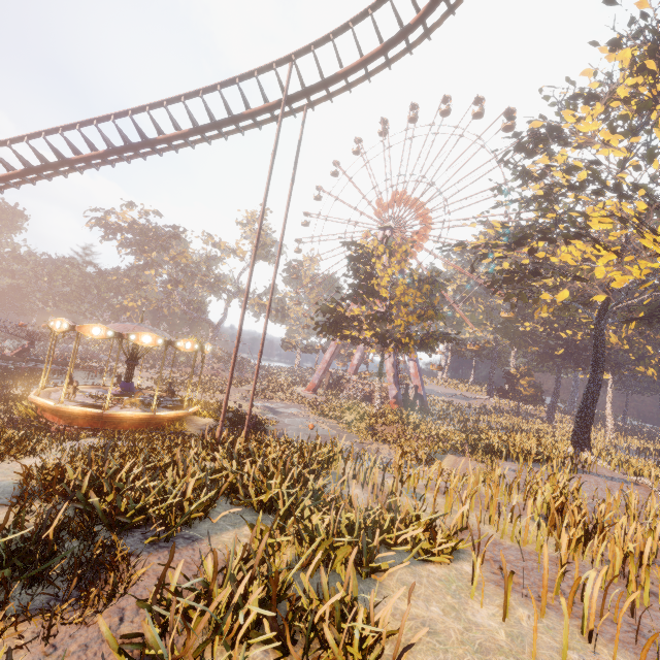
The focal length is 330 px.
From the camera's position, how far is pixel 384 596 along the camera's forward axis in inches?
210

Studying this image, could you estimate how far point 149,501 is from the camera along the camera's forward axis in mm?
6480

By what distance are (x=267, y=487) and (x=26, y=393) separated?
66.9 feet

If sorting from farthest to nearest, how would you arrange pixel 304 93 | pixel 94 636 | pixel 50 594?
1. pixel 304 93
2. pixel 50 594
3. pixel 94 636

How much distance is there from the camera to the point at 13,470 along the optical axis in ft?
26.8

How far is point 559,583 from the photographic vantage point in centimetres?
687

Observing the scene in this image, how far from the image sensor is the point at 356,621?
4.85 meters

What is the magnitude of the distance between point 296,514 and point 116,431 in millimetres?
11913

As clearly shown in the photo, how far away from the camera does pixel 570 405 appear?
67.2 meters

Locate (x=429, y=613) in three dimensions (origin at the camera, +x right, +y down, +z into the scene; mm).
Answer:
(1696, 4825, 5625)

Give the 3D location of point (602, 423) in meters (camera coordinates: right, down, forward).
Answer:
(48.74, 16.68, 58.97)

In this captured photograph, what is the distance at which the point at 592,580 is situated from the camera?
234 inches

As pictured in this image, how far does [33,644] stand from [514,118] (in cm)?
3602

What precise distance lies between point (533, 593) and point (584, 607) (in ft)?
3.53

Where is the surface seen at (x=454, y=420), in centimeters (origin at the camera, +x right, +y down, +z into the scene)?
(1579, 1147, 4194)

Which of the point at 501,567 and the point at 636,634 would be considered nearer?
the point at 636,634

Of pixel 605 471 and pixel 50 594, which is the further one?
pixel 605 471

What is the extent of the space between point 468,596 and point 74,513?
25.6 feet

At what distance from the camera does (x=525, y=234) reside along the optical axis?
79.4 feet

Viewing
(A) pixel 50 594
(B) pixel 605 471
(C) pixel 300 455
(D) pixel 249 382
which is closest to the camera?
(A) pixel 50 594

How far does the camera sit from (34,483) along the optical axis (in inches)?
304

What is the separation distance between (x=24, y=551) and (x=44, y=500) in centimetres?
230

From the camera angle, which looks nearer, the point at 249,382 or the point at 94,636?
the point at 94,636
